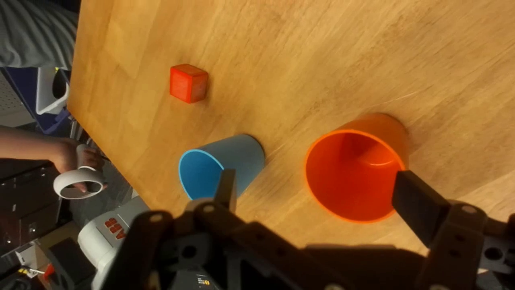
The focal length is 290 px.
**Question:** Judging from the image, how far is the orange cup near (x=350, y=177) from the blue cup near (x=247, y=157)?
**Answer:** 114 millimetres

**Question:** The red block — how wide is it in reality?
**Answer:** 47 millimetres

**Question:** The blue cup near (x=247, y=157) and the orange cup near (x=350, y=177): which is further from the camera?
**Answer:** the blue cup

